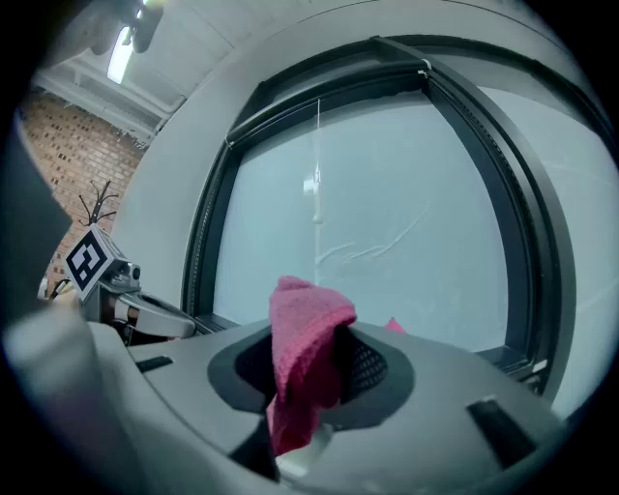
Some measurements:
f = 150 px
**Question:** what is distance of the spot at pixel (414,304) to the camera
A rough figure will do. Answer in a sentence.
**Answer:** The camera depth at the spot at pixel (414,304) is 22 cm.

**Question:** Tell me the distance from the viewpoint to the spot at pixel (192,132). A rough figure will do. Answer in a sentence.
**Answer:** Relative to the camera, the spot at pixel (192,132) sits at a depth of 46 cm.

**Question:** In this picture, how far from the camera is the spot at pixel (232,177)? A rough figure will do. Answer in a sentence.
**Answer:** The depth of the spot at pixel (232,177) is 56 cm.

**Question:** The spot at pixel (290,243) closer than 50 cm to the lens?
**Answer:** yes

